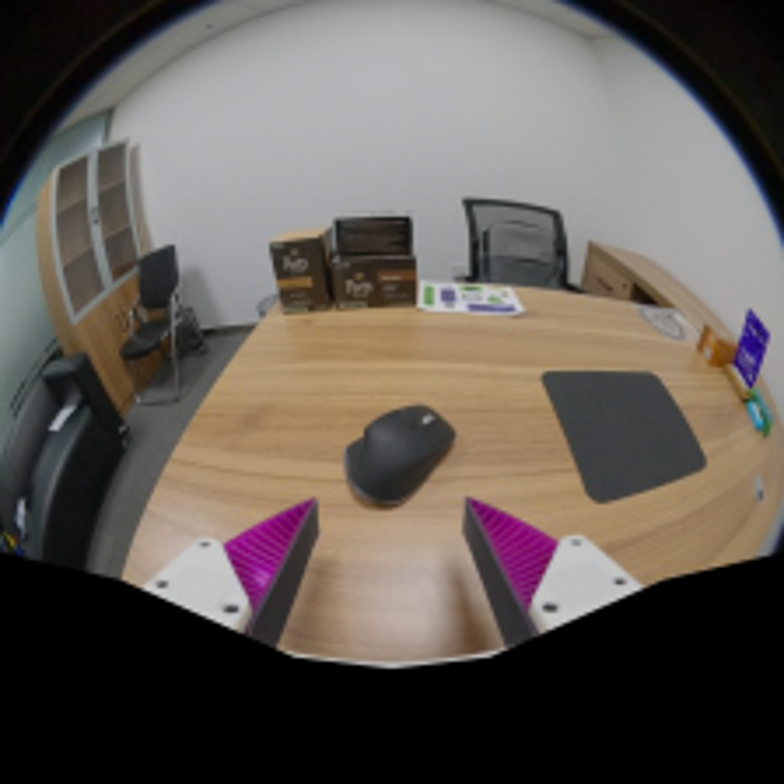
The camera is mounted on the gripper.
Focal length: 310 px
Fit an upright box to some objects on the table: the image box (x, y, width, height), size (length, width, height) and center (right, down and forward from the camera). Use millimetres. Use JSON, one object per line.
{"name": "black computer mouse", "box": [343, 406, 112, 98], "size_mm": [109, 66, 50], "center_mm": [11, 56, 275]}

